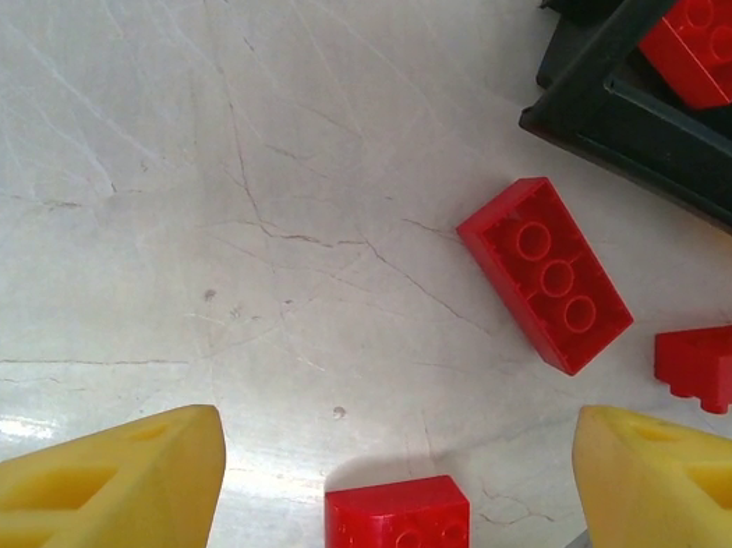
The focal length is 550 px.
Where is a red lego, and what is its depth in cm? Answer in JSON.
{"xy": [524, 239], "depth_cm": 18.6}
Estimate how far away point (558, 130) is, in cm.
17.3
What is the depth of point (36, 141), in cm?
16.2
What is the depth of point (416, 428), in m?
0.201
